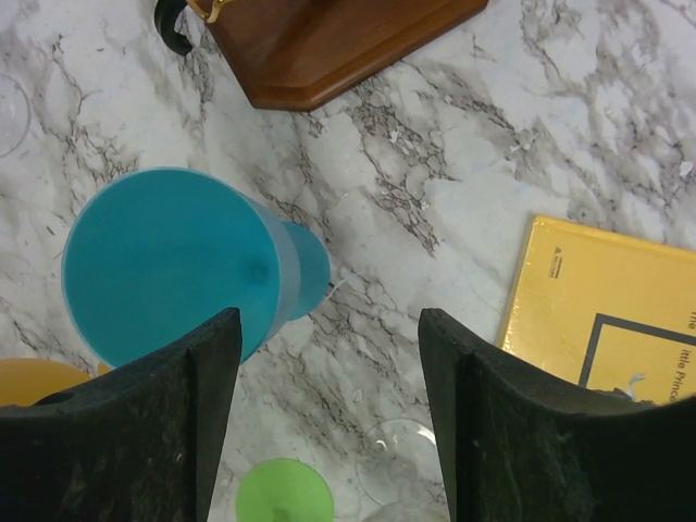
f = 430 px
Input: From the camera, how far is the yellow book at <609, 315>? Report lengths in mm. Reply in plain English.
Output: Close to 286 millimetres.
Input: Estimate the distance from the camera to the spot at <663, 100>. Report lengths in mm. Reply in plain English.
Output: Roughly 298 millimetres.
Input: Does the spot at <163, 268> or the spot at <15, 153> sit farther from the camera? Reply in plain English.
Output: Farther: the spot at <15, 153>
